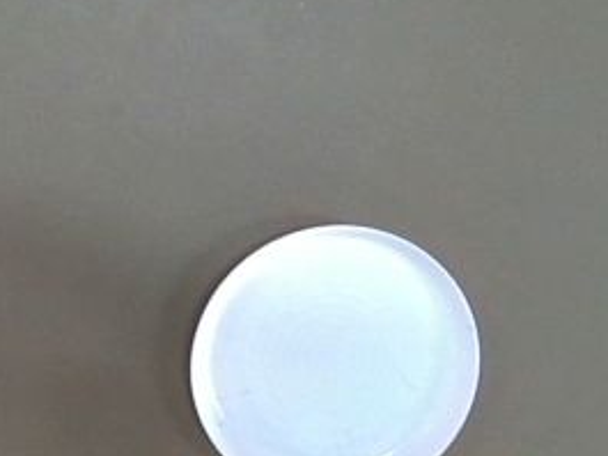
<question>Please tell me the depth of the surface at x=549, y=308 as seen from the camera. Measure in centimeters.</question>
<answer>Its depth is about 61.9 cm.</answer>
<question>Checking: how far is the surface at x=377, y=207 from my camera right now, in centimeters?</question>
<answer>Approximately 58.7 cm.</answer>
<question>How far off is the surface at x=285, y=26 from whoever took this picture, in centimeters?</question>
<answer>Estimated at 56.0 cm.</answer>
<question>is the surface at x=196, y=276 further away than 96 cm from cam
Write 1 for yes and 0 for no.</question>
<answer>0</answer>
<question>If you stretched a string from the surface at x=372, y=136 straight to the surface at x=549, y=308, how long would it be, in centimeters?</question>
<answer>Estimated: 16.5 cm.</answer>
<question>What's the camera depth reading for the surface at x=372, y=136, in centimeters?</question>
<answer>The depth is 58.0 cm.</answer>
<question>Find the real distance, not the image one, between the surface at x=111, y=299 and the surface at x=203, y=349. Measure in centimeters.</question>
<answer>Estimated: 6.8 cm.</answer>
